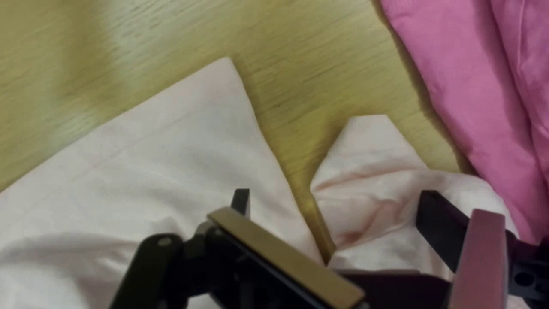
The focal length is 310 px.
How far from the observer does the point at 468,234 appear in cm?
10.9

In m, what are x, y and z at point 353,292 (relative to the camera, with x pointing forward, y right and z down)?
(0.074, 0.018, 0.032)

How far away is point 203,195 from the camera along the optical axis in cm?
18.8

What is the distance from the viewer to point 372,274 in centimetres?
9.5

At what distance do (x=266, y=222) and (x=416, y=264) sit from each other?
83 millimetres

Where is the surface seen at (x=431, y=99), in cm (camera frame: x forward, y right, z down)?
(17.9, 8.8, -3.2)

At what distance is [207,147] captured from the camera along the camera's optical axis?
18.5cm

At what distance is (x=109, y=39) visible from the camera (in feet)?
0.596

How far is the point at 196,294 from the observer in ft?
0.367

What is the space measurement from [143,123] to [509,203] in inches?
8.65

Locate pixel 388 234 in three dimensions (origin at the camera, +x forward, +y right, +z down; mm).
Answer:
(168, 60, 42)

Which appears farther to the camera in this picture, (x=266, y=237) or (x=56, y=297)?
(x=56, y=297)

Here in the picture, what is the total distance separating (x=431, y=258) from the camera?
16.2 centimetres

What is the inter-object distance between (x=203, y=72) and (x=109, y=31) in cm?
5.9

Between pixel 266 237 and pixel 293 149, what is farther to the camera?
pixel 293 149

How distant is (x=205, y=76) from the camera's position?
0.180 m

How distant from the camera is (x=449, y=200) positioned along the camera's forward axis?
0.162 meters

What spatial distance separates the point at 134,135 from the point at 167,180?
3.3cm

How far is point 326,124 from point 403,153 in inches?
1.84

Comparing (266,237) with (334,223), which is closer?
(266,237)

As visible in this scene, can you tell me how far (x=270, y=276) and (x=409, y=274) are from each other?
0.043 metres
